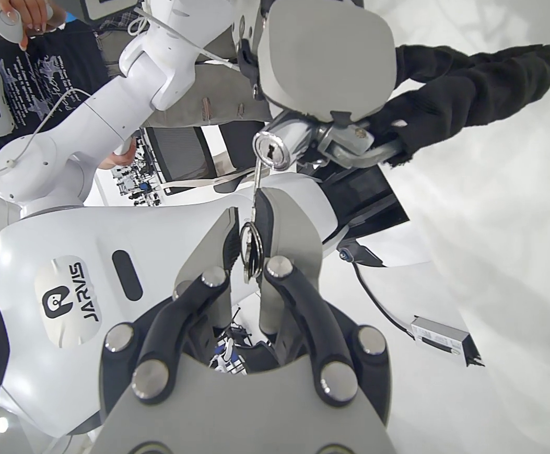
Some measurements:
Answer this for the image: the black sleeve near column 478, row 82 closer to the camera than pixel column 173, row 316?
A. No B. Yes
A
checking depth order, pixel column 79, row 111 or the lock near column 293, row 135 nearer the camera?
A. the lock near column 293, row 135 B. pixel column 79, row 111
A
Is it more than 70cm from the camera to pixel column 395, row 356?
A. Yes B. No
A
